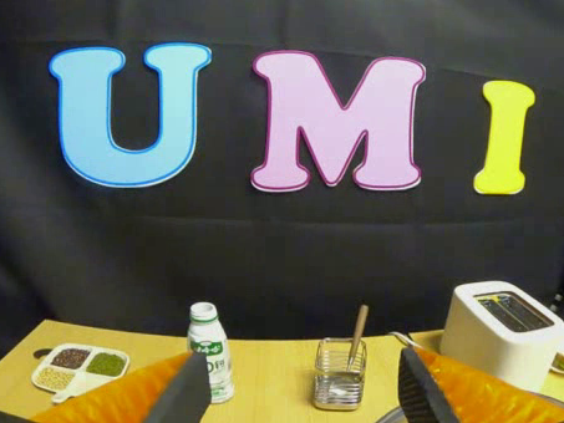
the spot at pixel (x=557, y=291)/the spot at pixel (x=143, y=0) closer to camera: the spot at pixel (x=143, y=0)
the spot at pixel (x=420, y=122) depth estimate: 74.8 cm
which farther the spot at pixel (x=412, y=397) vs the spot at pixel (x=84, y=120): the spot at pixel (x=84, y=120)
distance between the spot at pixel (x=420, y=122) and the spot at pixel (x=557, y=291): 68.3 cm
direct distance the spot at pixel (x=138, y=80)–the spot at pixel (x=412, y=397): 73.4 cm
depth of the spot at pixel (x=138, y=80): 68.1 cm
